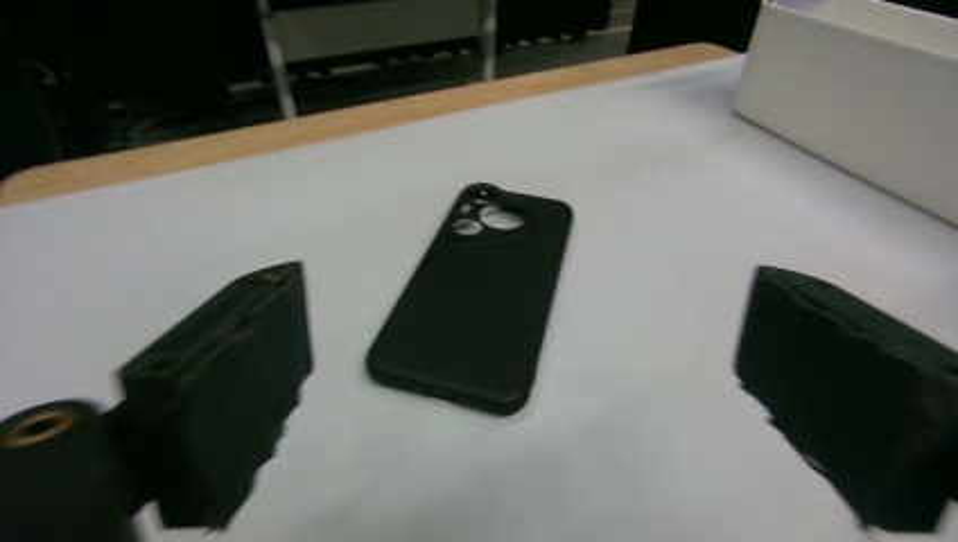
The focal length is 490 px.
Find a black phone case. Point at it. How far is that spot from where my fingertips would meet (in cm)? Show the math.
Where the fingertips would meet: pixel (520, 304), depth ≈ 11.4 cm
Black phone case: pixel (457, 344), depth ≈ 23.2 cm
Ahead = object depth - fingertip depth = 23.2 - 11.4 = 11.8 cm
Right of the fingertips ≈ -2.0 cm
Down from the fingertips ≈ 2.7 cm
Straight-line distance = sqrt(ahead^2 + right^2 + down^2) = sqrt(11.8^2 + (-2.0)^2 + 2.7^2) = 12.3 cm
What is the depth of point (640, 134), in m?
0.423
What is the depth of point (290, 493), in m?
0.188
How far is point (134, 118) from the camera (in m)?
1.747
